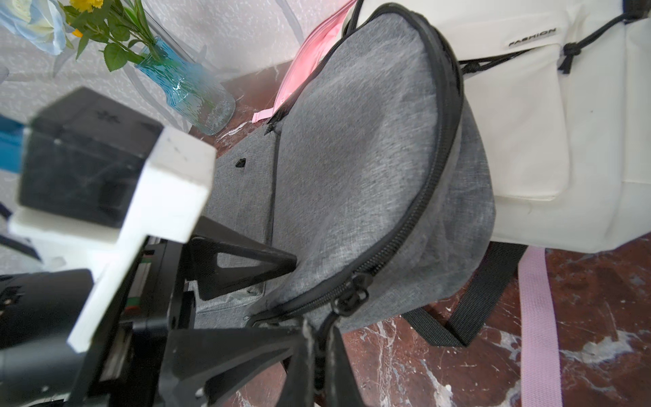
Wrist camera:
Query: Report the depth value at pixel (x=516, y=121).
Result: 19.7 cm or so.
Query: Between pixel (x=536, y=240) and pixel (x=524, y=81), which is at greater depth?
Result: Pixel (x=524, y=81) is further.
Query: Distance of pixel (x=499, y=213) relative to pixel (x=178, y=233)?
Result: It comes to 21.2 cm.
